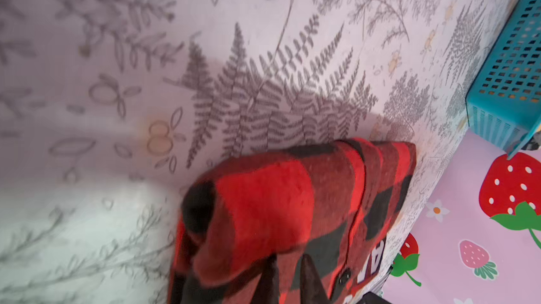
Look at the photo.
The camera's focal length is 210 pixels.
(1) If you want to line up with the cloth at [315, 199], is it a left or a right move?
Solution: Easy: right.
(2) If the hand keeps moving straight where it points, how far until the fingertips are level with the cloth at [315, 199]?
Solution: 1.8 centimeters from the fingertips.
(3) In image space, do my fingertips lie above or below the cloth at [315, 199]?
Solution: The fingertips appear below the cloth at [315, 199] in the camera image.
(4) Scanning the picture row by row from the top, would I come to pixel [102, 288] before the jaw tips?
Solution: No.
